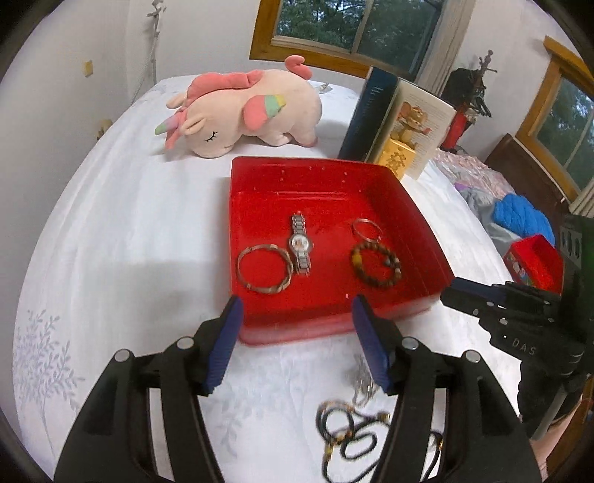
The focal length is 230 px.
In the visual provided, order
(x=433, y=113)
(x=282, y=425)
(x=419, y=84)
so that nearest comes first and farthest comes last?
(x=282, y=425) → (x=433, y=113) → (x=419, y=84)

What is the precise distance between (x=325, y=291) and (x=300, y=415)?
14.5cm

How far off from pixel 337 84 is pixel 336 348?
1993 millimetres

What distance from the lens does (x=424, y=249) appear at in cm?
27.8

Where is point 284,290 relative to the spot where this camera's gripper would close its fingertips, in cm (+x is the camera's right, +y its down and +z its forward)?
(-1.5, 1.8, 12.6)

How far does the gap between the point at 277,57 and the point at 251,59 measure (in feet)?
0.630

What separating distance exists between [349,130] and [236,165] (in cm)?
21.7

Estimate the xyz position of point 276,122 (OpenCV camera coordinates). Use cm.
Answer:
(-3.9, -21.9, 36.8)

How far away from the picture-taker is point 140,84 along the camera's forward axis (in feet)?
3.336

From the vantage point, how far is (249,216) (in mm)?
314

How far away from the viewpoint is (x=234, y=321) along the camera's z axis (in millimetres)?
100

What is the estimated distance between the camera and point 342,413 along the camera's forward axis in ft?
0.592

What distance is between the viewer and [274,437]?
0.157 meters

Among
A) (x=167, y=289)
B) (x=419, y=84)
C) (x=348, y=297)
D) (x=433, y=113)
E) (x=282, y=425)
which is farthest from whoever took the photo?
(x=419, y=84)

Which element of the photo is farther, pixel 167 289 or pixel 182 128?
pixel 182 128

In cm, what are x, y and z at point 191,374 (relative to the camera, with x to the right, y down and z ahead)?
(-3.6, 4.4, 6.1)

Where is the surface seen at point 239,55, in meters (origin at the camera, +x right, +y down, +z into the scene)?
(-0.424, -1.374, 1.201)

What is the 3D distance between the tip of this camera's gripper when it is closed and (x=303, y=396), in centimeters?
12.9

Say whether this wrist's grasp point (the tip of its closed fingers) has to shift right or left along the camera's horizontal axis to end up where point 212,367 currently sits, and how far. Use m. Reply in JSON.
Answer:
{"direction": "left", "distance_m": 0.030}

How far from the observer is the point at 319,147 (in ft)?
1.552

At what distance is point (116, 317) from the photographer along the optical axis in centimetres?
19.0

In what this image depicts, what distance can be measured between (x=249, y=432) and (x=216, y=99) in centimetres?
43.4

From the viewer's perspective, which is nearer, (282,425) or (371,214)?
(282,425)

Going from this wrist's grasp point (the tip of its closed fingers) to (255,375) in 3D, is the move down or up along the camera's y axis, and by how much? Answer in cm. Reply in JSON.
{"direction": "down", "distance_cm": 9.3}

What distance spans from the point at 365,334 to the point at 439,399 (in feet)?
0.756

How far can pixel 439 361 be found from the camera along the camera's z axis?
2.54 inches

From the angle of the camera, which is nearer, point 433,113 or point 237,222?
point 237,222
